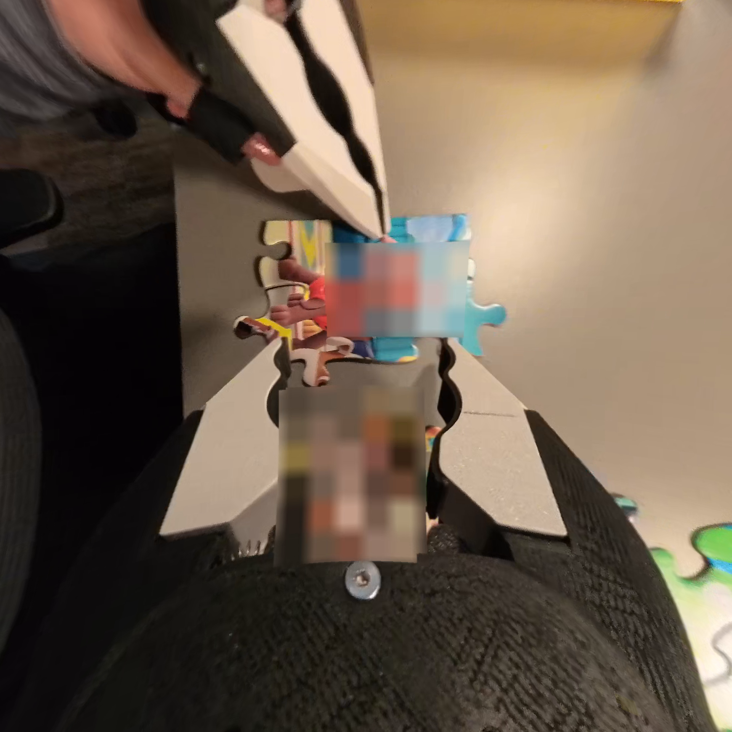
<question>What's the front-to-back distance from the spot at (5, 377) to the spot at (82, 230), relative to the camera?</question>
<answer>By about 82.2 centimetres.</answer>
<question>What's the front-to-back distance from the spot at (497, 420) to the spot at (382, 103), relative to the camera?</question>
<answer>By about 12.2 centimetres.</answer>
<question>What's the front-to-back distance from the spot at (215, 497) to the spot at (695, 144), relative to the camera?</question>
<answer>By about 12.4 centimetres.</answer>
<question>The spot at (253, 68) — depth?</question>
<answer>11.3 centimetres from the camera.</answer>
